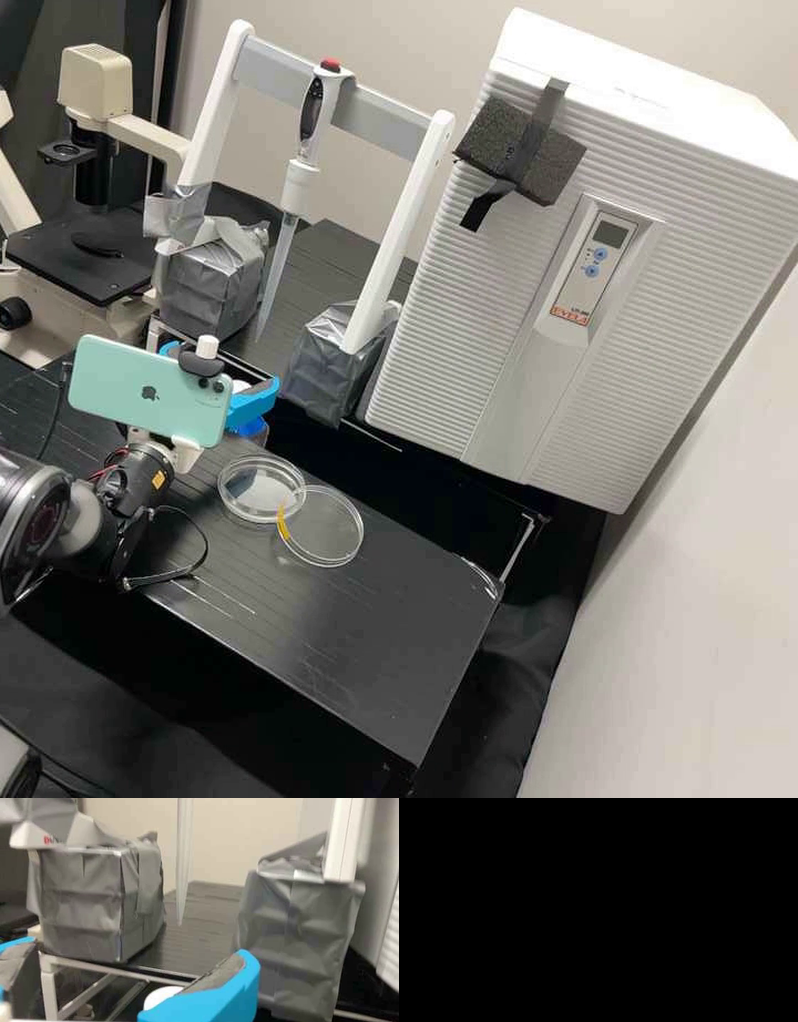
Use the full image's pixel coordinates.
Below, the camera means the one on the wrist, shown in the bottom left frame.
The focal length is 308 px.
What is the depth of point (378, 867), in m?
0.25
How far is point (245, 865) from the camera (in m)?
0.92
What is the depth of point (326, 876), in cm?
21.3
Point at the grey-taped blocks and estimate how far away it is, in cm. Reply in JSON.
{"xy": [299, 946], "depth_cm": 23.9}
